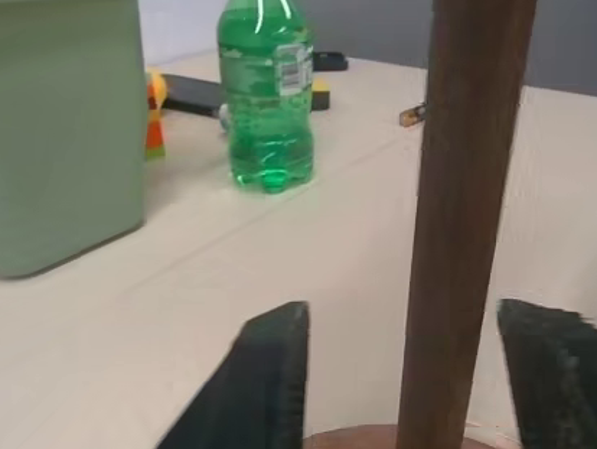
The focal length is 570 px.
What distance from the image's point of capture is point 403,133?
491 millimetres

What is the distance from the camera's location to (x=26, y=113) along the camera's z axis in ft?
0.898

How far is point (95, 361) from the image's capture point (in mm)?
255

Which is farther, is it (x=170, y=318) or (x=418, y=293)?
(x=170, y=318)

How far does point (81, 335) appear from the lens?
273 mm

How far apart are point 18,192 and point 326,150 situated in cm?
24.1

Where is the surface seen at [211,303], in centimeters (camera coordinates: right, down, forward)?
(-4.3, 4.0, 28.7)

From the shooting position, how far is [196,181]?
0.418 metres

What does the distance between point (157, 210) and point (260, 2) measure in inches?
5.61

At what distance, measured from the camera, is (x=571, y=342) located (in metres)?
0.077

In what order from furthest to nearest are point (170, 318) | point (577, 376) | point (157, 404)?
point (170, 318), point (157, 404), point (577, 376)

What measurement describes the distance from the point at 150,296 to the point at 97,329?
0.031m

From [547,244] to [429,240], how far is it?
0.266 metres

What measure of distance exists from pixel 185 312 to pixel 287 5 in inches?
7.70

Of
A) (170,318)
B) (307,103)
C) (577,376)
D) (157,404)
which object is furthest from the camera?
(307,103)

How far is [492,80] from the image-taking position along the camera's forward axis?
0.068 meters

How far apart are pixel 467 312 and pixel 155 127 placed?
40.1 cm

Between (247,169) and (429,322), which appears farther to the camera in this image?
(247,169)

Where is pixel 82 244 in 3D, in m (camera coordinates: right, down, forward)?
(-0.117, 0.012, 0.324)

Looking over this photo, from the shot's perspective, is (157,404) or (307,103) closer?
(157,404)

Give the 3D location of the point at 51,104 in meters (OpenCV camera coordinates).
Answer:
(-0.114, -0.055, 0.281)

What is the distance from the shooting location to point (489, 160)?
0.071 metres

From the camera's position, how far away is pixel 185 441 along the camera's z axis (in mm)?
69
